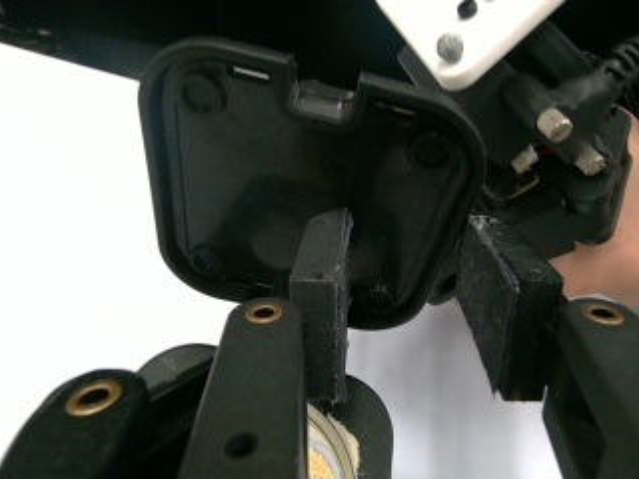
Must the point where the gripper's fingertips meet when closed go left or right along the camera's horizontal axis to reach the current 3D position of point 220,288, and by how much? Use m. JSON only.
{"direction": "left", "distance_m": 0.047}

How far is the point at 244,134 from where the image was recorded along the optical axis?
90 mm

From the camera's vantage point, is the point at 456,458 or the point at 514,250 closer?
the point at 514,250

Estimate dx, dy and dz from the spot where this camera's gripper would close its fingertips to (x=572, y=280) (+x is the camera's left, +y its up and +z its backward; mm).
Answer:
(-68, -8, -34)

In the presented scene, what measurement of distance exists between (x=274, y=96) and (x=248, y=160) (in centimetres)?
1.6

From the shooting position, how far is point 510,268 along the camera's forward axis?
76 mm

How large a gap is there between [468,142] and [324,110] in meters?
0.03

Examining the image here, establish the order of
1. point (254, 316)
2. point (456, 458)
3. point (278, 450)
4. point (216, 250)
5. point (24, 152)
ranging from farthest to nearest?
point (24, 152) > point (456, 458) > point (216, 250) > point (254, 316) > point (278, 450)

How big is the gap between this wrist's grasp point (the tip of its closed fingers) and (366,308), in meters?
0.02

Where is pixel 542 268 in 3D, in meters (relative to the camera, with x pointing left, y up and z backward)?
(-0.041, -0.005, -0.075)

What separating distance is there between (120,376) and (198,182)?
0.05 meters

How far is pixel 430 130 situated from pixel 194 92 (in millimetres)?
47

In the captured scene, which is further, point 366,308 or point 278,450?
point 366,308

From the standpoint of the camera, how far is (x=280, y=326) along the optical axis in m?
0.07

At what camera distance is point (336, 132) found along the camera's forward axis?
86 mm

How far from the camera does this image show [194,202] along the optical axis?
102mm

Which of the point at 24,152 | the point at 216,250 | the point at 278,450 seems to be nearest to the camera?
the point at 278,450

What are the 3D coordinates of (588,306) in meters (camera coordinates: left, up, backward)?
(-0.045, -0.011, -0.069)

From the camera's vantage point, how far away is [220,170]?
9.6 cm

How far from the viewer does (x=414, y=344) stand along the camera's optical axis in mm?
223

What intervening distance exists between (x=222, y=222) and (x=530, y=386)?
0.244ft

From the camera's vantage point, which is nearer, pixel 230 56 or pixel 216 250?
pixel 230 56

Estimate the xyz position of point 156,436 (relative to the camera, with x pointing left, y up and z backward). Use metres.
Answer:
(0.025, -0.030, -0.068)

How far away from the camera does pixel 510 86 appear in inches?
4.10

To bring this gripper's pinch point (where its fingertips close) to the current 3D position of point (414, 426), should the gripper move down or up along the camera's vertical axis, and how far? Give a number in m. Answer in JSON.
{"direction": "down", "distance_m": 0.081}

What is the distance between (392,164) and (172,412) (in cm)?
6.1

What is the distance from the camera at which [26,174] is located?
0.837ft
